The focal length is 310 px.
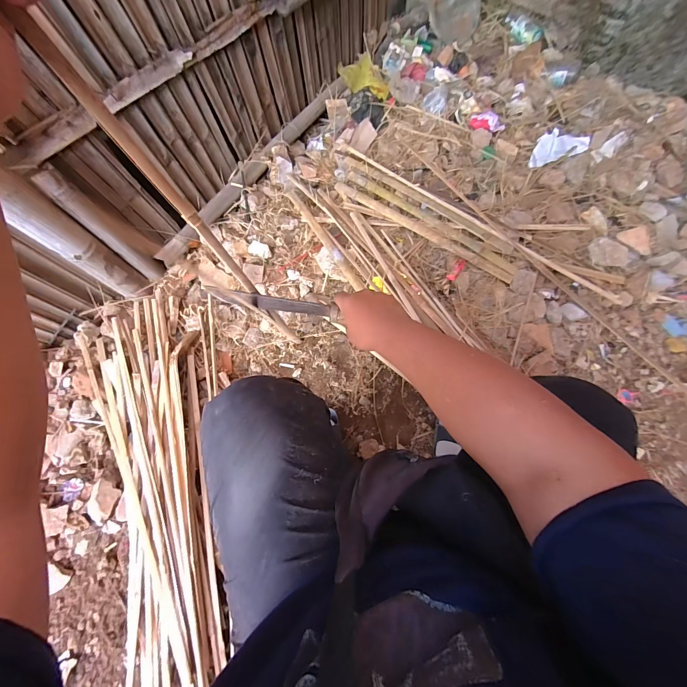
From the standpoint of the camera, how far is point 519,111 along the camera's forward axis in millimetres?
1020

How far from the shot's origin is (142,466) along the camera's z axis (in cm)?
70.6

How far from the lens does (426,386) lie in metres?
0.34

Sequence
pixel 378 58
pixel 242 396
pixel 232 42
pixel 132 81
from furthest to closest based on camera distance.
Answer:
pixel 378 58 → pixel 232 42 → pixel 132 81 → pixel 242 396

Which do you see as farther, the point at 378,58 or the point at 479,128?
the point at 378,58

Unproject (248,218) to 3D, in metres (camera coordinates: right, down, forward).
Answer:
(-0.274, -0.359, 0.906)

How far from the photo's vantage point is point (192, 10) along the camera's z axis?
642 millimetres

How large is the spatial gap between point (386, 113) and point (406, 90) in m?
0.10

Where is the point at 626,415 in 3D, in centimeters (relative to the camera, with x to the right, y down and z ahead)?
(35.5, 9.1, 39.5)

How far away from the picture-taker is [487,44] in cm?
107.8

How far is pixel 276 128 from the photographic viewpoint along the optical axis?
3.190 feet

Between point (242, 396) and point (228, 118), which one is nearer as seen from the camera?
point (242, 396)

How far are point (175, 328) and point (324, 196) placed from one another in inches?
22.37

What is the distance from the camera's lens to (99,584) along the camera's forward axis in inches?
27.59

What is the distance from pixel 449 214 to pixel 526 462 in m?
0.82

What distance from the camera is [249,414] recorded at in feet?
1.31

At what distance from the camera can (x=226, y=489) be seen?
386 millimetres

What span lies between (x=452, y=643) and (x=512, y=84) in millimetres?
1435

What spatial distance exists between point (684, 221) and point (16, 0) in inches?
52.65

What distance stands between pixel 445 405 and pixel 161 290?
80.2cm

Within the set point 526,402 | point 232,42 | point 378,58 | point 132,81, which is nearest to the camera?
point 526,402

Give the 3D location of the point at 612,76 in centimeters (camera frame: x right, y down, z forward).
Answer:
(90.9, -90.2, 106.1)

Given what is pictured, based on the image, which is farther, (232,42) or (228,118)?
(228,118)
